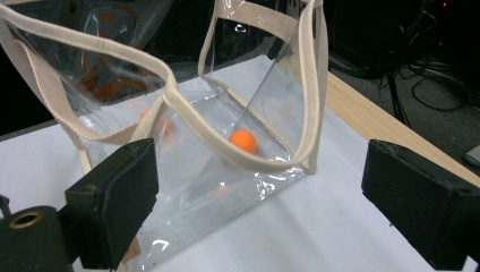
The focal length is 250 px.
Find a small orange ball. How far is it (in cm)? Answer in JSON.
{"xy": [242, 138], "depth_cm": 31.1}
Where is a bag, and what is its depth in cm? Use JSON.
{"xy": [229, 116], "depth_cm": 38.9}
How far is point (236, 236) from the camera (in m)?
0.266
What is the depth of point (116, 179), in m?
0.064
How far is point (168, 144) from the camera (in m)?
0.352
